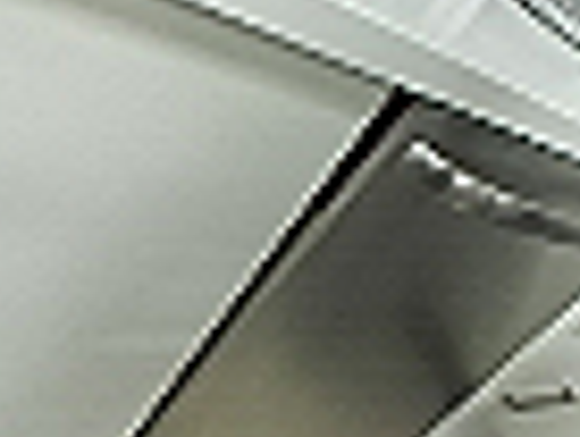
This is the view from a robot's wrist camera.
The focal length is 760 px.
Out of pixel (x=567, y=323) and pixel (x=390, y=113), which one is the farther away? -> pixel (x=567, y=323)
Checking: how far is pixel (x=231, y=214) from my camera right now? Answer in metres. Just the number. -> 0.648
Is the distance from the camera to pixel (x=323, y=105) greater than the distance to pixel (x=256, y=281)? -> nope
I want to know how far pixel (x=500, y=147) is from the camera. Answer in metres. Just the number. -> 0.716
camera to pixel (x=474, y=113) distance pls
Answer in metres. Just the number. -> 0.645
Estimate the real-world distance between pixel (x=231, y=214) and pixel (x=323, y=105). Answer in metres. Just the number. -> 0.124
